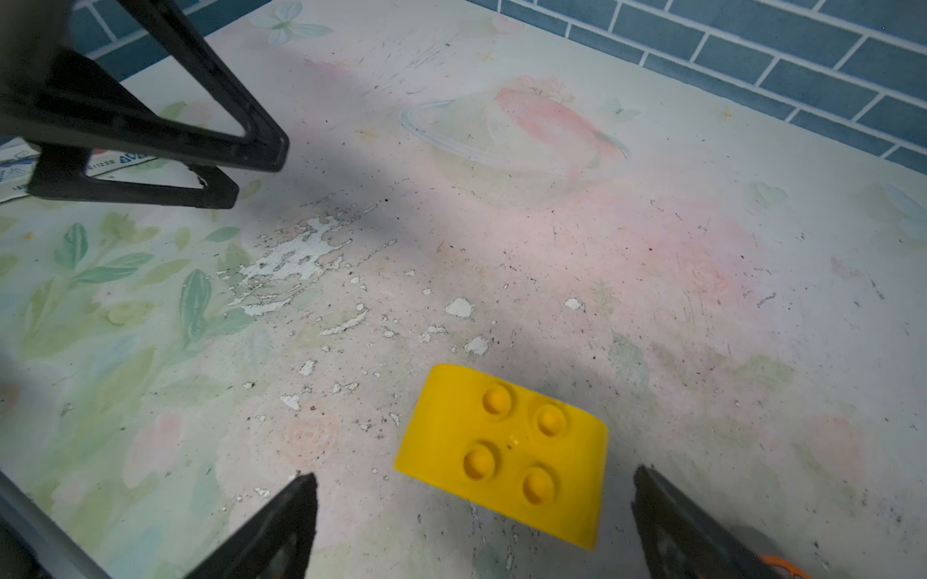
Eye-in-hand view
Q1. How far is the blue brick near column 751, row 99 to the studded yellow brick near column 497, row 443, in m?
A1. ~0.627 m

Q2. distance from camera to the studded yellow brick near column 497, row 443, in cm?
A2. ~9.1 cm

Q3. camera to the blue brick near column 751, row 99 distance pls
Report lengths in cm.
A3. ~46.8 cm

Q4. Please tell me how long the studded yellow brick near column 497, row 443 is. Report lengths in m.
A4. ~0.057 m

